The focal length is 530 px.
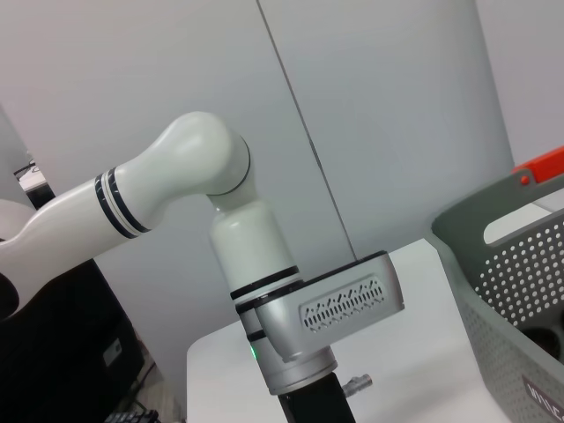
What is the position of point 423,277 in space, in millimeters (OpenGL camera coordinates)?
(194, -89, -764)

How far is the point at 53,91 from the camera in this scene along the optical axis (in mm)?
758

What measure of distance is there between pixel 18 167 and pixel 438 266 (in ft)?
10.512

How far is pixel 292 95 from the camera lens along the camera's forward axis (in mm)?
795

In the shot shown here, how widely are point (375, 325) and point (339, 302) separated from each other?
1.036 feet

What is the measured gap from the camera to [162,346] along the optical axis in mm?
938

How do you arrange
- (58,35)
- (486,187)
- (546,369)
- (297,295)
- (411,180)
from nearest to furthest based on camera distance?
(546,369) → (297,295) → (486,187) → (58,35) → (411,180)

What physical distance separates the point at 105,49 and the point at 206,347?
459 millimetres

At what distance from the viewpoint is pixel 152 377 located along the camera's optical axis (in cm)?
212.8

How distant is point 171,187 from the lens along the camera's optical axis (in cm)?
44.0

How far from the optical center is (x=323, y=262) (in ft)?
2.983

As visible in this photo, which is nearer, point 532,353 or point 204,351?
point 532,353

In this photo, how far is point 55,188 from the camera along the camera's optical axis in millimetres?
809

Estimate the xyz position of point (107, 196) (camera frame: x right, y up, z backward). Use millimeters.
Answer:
(-150, 16, -449)

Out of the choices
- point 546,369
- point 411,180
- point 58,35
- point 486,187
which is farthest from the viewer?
point 411,180

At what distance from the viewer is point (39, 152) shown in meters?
0.787

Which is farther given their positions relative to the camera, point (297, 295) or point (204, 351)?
point (204, 351)

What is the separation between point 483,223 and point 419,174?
350 mm

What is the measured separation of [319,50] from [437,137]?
23.6 cm

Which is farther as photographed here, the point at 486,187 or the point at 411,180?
the point at 411,180

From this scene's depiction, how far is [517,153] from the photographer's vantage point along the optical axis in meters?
0.842

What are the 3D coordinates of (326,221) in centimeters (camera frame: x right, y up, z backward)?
(6.5, -1.1, -88.1)

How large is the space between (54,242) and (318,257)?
51.8 centimetres
